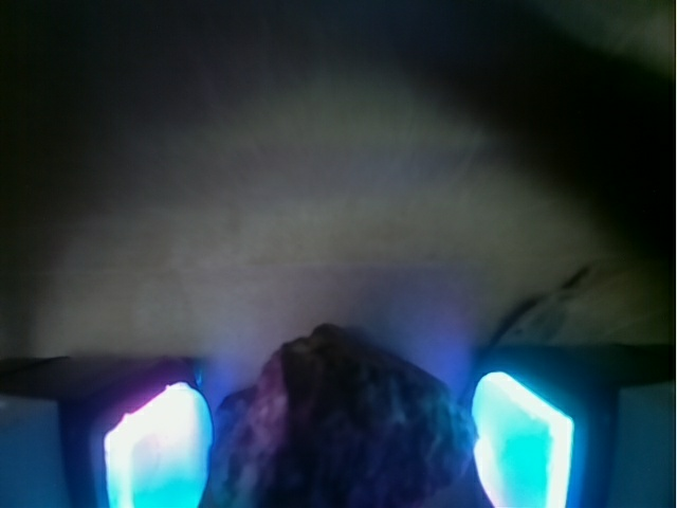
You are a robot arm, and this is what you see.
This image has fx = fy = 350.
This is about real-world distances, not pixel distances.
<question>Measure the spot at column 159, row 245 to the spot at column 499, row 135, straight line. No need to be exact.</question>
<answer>10 cm</answer>
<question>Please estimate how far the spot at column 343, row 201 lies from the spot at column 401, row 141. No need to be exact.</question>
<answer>2 cm</answer>
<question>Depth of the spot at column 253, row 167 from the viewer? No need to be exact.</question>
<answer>9 cm</answer>
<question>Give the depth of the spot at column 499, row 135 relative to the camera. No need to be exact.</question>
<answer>9 cm</answer>
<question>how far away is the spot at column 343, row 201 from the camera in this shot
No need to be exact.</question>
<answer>9 cm</answer>
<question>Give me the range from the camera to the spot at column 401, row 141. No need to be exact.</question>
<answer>9 cm</answer>
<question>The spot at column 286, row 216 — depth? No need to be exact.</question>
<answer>9 cm</answer>
